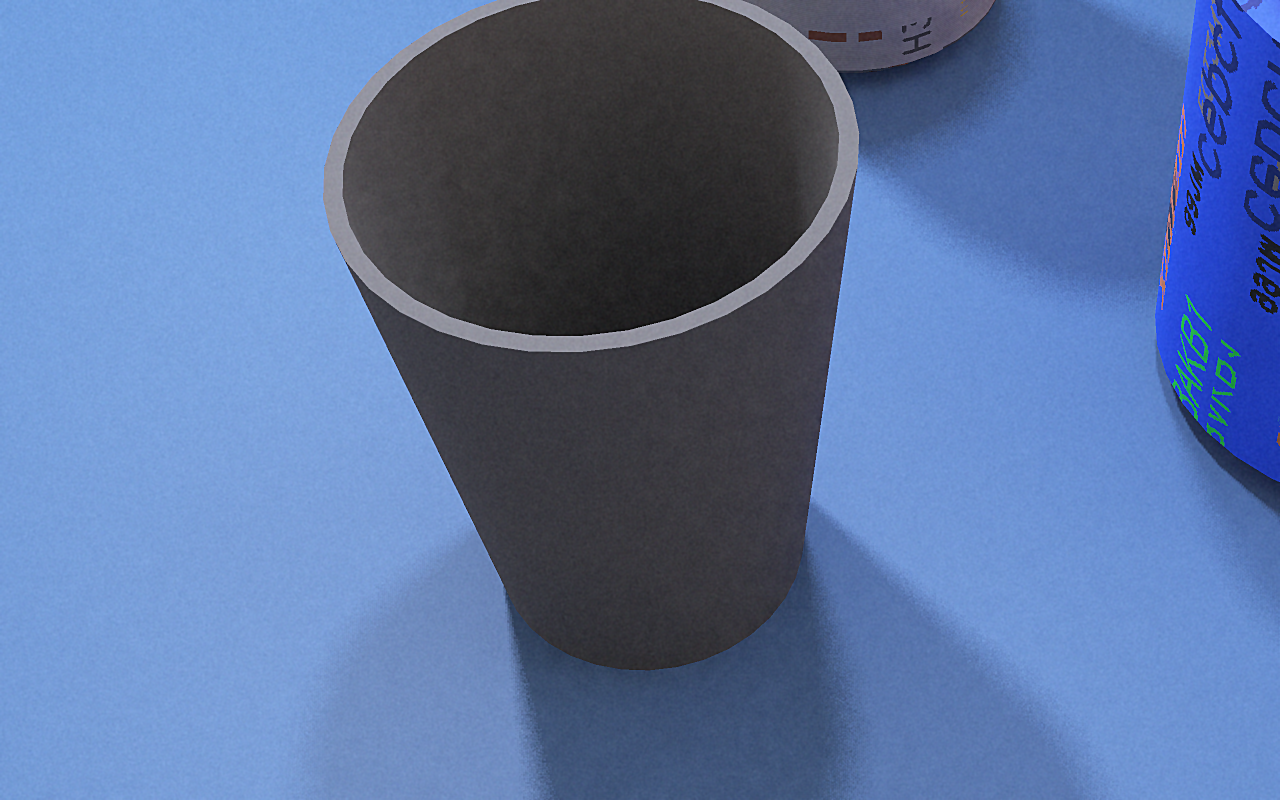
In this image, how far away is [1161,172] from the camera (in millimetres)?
445

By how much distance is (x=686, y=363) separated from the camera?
0.983ft

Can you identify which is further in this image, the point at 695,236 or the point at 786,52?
the point at 695,236

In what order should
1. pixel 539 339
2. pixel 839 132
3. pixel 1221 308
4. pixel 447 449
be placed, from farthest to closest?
pixel 1221 308 → pixel 447 449 → pixel 839 132 → pixel 539 339

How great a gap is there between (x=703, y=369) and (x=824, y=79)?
54 millimetres

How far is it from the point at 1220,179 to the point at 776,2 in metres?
0.136

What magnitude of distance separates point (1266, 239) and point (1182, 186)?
28mm

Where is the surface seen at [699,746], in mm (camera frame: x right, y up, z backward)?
(10, -60, -366)

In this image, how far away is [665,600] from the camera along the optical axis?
355 millimetres

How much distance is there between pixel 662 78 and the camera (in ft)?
1.159

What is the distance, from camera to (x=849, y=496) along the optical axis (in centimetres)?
39.8

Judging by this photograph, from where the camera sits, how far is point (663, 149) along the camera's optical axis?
36.3 cm

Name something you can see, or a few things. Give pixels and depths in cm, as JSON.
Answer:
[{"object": "cup", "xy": [600, 230], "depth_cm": 37.7}]

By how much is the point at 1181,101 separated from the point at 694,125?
150 mm

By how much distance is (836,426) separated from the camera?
0.409 m

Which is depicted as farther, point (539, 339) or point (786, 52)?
point (786, 52)

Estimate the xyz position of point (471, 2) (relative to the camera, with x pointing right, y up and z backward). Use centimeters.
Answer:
(-4.1, 9.6, -50.5)

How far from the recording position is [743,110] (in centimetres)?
34.9
